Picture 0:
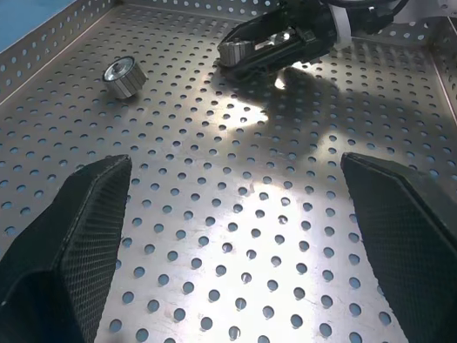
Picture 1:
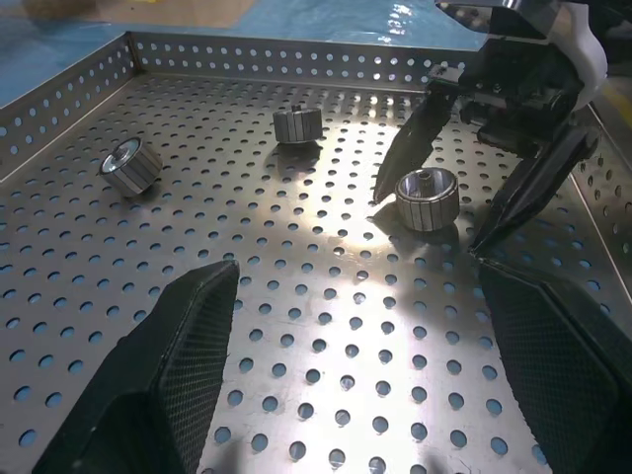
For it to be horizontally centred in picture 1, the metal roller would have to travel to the left.
